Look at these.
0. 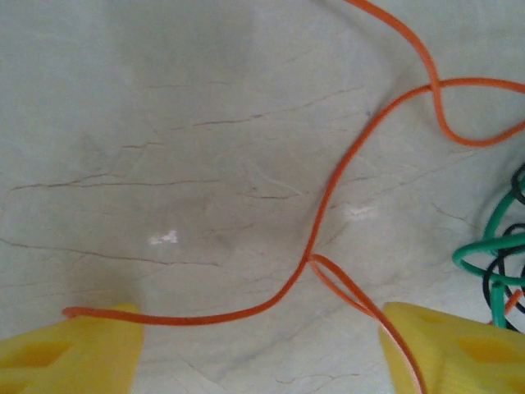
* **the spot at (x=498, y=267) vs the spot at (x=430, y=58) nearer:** the spot at (x=430, y=58)
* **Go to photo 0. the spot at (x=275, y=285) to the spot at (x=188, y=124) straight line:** 0.06 m
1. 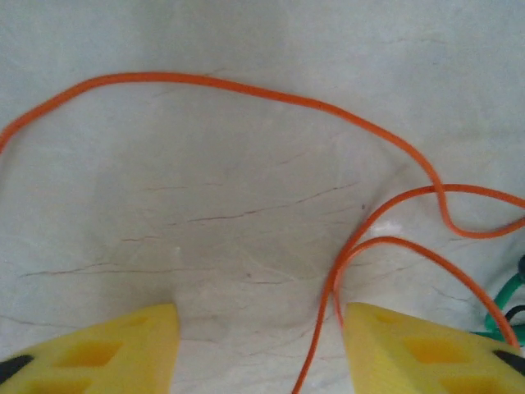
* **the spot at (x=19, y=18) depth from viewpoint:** 0.06 m
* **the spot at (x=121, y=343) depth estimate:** 0.07 m
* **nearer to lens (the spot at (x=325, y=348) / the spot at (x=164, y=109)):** the spot at (x=164, y=109)
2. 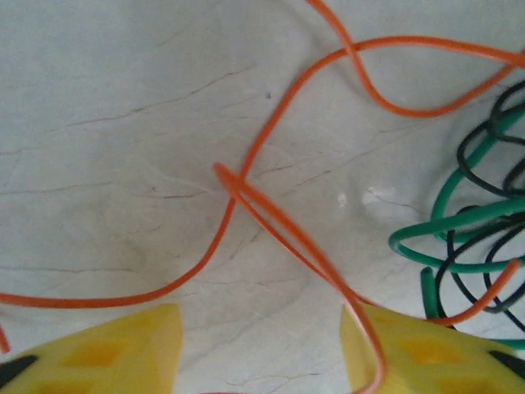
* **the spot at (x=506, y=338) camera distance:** 0.14 m
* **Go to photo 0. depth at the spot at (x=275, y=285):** 0.10 m
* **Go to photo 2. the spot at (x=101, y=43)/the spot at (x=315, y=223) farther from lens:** the spot at (x=315, y=223)
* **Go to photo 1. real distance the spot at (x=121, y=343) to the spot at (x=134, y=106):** 0.05 m
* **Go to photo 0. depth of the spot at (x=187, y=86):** 0.07 m
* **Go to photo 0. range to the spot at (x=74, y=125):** 0.07 m
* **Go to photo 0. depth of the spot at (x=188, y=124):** 0.08 m
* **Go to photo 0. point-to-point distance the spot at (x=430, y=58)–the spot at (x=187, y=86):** 0.06 m
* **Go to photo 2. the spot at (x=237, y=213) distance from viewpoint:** 0.09 m
